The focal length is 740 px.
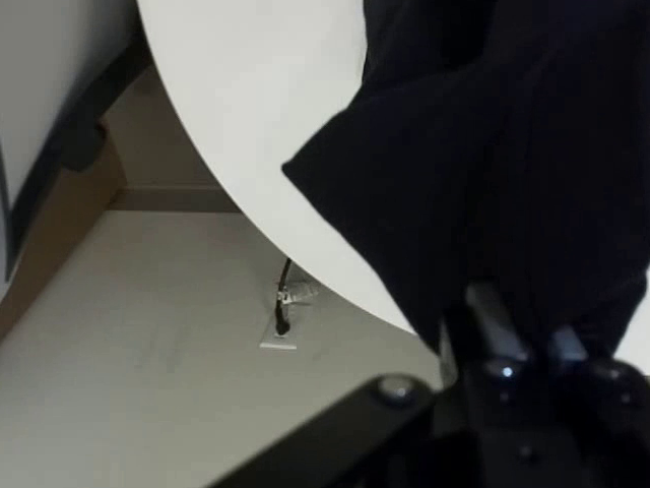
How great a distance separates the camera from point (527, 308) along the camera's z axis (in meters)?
0.151

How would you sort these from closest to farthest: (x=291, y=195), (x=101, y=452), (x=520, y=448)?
(x=520, y=448) → (x=291, y=195) → (x=101, y=452)

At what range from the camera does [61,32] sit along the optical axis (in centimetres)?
66.4

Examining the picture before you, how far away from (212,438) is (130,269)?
1.698ft

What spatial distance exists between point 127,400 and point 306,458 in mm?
1301

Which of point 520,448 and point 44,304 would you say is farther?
point 44,304

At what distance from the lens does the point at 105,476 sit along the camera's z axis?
1.216 meters

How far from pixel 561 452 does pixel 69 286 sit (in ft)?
5.328

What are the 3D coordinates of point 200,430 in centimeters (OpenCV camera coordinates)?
(-20.5, 31.0, 125.0)

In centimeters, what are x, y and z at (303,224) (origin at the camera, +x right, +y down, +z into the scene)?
(-2.5, -2.3, 88.0)

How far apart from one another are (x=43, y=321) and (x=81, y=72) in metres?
0.931

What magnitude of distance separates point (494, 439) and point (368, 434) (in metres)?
0.018

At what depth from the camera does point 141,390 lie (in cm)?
134.3

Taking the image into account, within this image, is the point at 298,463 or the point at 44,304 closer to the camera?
the point at 298,463

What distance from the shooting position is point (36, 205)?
0.676 meters

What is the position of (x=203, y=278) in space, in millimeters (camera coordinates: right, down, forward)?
(-246, 70, 1540)

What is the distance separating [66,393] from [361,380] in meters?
0.542

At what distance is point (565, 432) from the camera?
0.102m

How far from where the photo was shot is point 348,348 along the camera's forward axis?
4.324ft

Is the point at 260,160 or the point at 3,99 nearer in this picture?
the point at 3,99

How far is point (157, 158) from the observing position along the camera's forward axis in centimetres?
181.1

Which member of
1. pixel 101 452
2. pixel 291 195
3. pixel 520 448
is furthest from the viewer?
pixel 101 452

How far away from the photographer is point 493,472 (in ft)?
0.311
